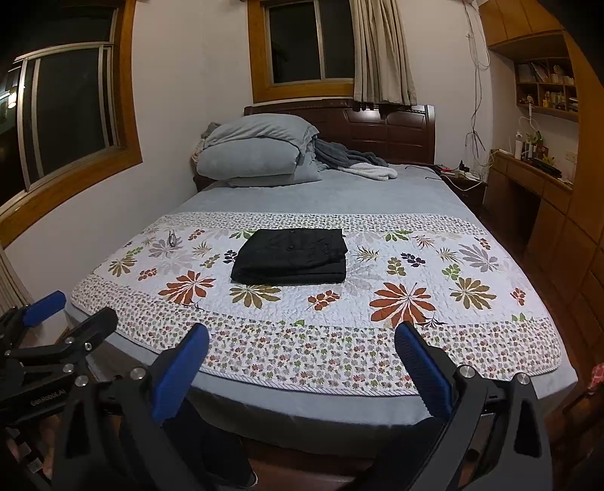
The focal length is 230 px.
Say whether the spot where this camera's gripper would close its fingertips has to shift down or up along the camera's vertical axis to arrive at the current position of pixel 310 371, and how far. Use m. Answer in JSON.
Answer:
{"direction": "down", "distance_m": 0.179}

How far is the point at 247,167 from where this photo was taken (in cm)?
129.9

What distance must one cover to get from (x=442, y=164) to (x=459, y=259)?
1.66 m

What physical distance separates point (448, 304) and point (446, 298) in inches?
0.89

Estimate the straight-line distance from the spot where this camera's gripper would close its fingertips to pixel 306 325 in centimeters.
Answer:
38.5

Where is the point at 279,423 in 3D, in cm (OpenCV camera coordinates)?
(-4.2, 31.6, 35.7)

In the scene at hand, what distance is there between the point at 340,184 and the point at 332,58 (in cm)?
145.9

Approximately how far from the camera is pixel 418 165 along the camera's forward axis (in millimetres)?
1741

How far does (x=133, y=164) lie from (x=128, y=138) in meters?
0.21

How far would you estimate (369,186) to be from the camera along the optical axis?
1275 mm

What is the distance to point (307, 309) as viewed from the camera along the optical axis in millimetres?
537

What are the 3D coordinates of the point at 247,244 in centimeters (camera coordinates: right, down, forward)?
(-17.3, -3.9, 72.5)

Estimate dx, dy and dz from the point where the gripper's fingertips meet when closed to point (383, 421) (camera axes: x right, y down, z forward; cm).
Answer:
(13.9, 24.6, 17.6)

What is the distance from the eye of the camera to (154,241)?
2.846 feet

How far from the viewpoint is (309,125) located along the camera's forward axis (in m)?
1.39

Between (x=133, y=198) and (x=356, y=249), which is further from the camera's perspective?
(x=133, y=198)

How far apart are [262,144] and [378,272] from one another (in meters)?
1.05

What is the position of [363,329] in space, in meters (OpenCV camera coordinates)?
(0.133, 0.157, 0.471)

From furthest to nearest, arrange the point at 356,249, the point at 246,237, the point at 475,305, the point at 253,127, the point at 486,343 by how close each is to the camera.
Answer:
the point at 253,127 → the point at 246,237 → the point at 356,249 → the point at 475,305 → the point at 486,343

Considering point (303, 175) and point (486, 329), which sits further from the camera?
point (303, 175)

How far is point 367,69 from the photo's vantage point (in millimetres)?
1416

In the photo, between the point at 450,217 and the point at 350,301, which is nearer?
the point at 350,301

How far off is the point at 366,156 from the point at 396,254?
110.0 cm

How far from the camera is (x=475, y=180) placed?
1531 mm

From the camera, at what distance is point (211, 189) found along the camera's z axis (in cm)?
148.0

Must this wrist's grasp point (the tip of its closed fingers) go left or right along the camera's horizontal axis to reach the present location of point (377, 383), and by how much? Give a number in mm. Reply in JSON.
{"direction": "right", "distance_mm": 137}

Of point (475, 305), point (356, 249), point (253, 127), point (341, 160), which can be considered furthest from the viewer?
point (341, 160)
